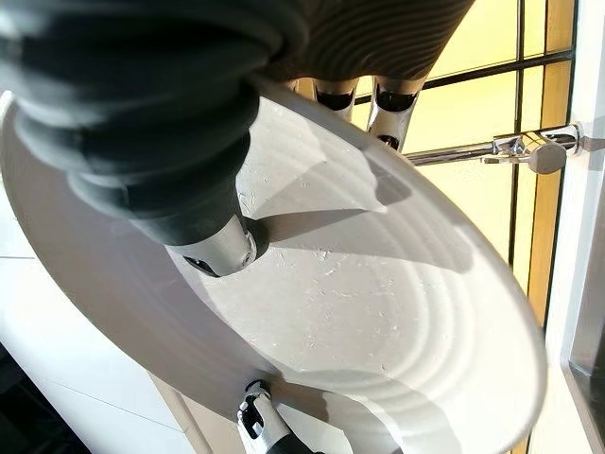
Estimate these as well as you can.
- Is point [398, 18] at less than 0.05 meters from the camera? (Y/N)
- N
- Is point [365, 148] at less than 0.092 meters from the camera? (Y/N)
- Y
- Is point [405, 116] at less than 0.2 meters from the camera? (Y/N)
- Y
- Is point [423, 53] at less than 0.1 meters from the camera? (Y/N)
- Y
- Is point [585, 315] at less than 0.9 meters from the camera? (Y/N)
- Y
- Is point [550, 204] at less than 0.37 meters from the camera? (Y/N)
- N
